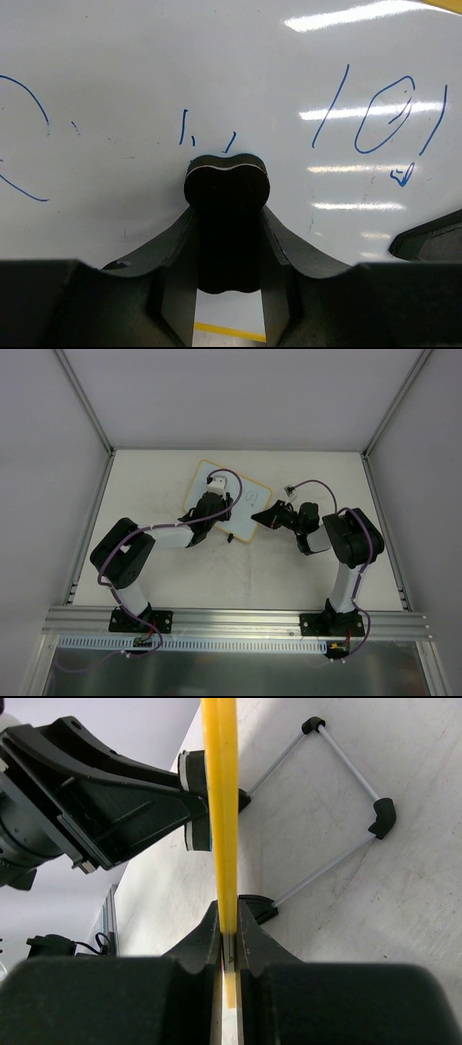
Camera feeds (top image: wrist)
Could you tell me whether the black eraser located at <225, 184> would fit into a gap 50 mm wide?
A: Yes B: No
A
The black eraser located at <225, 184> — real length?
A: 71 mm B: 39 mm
B
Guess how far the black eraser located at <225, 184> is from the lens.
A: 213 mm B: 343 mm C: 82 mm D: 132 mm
D
